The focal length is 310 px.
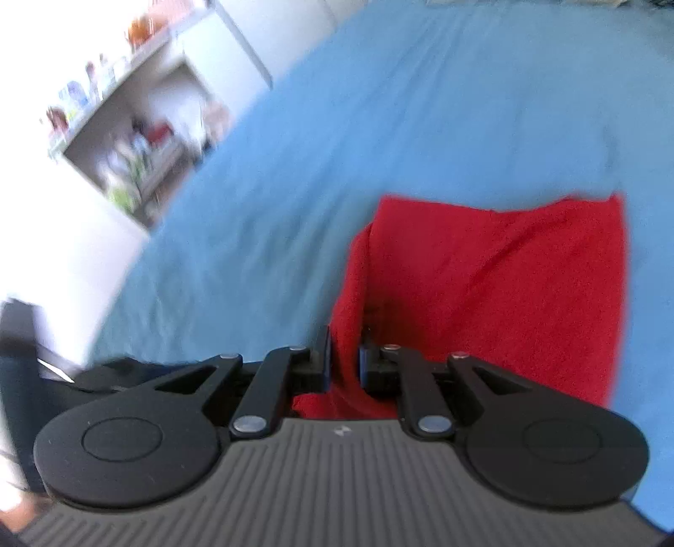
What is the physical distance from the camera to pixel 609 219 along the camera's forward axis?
186 mm

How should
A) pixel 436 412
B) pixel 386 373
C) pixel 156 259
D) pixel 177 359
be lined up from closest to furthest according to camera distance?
pixel 436 412 < pixel 386 373 < pixel 177 359 < pixel 156 259

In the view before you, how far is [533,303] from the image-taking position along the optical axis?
189mm

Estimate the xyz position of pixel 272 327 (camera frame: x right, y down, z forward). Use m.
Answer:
(-0.064, 0.058, 0.281)

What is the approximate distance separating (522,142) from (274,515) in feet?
1.174

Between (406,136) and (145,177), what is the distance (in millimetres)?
920

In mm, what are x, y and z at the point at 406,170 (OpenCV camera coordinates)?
(70, -102, 320)

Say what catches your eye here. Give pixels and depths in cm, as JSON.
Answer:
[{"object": "red garment", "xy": [497, 295], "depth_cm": 20.2}, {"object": "blue sheet", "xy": [379, 126], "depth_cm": 38.2}]

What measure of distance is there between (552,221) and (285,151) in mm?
361

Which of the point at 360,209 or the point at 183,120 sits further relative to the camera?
the point at 183,120

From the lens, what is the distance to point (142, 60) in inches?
22.95

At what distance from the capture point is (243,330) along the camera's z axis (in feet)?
0.964

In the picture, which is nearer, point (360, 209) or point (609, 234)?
point (609, 234)

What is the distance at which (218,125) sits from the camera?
81.3 centimetres

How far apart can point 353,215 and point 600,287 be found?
238 mm

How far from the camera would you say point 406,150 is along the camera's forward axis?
1.103ft

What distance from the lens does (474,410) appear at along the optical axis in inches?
2.47

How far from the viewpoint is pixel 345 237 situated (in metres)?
0.304
